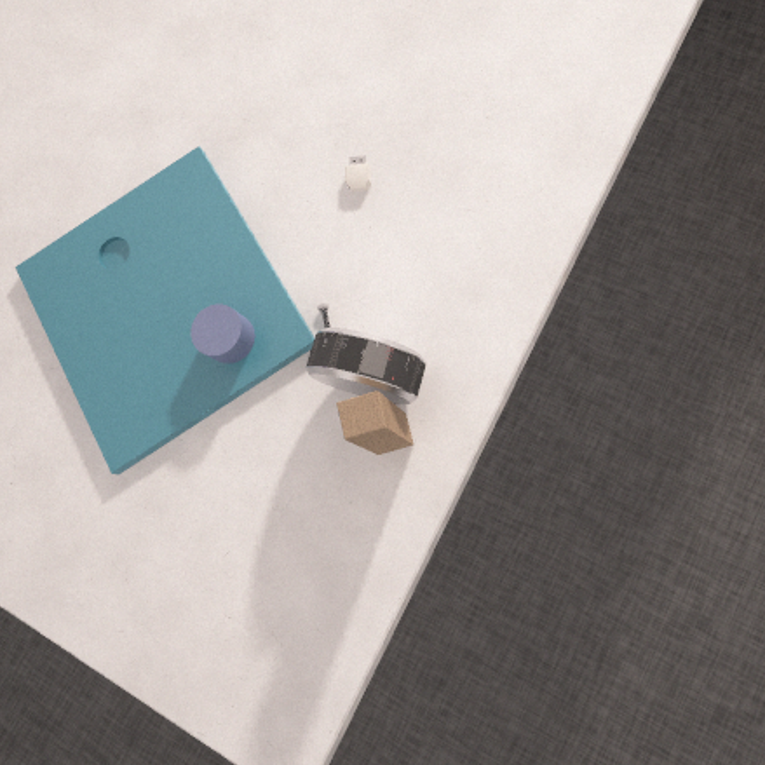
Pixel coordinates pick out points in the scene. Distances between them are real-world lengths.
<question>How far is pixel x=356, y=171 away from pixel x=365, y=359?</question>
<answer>19.8 centimeters.</answer>
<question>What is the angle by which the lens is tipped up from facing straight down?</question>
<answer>17 deg.</answer>
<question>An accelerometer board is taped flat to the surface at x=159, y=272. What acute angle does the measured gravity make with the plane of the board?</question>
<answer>90 deg.</answer>
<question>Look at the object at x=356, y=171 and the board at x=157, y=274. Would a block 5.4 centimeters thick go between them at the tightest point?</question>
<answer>Yes.</answer>
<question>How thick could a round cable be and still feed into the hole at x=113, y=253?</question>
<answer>3.0 centimeters.</answer>
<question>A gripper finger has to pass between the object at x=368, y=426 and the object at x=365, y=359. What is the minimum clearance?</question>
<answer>0.5 centimeters.</answer>
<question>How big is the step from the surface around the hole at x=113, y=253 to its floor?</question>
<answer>0.6 centimeters.</answer>
